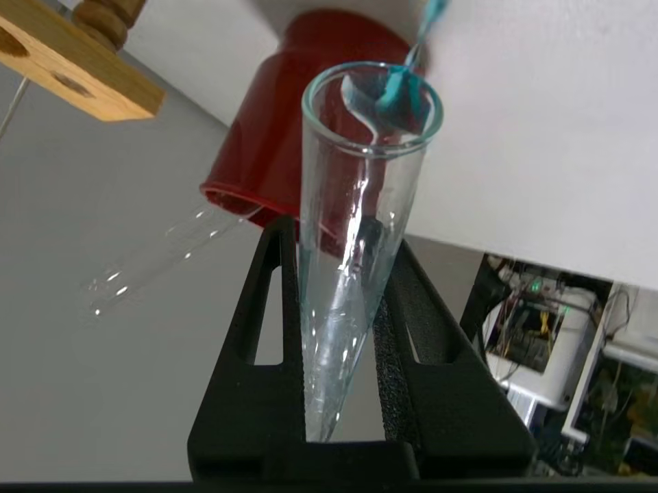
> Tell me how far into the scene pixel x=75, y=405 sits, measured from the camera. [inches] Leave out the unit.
14
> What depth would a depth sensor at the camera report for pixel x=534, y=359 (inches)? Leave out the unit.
89
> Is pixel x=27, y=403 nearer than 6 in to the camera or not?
nope
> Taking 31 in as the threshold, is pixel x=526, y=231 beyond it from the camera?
nope
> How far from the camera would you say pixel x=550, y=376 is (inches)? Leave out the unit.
87
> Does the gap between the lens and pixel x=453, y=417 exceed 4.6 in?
nope
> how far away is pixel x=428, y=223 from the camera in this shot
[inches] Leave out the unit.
18
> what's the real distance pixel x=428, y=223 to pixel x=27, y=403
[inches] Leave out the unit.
15
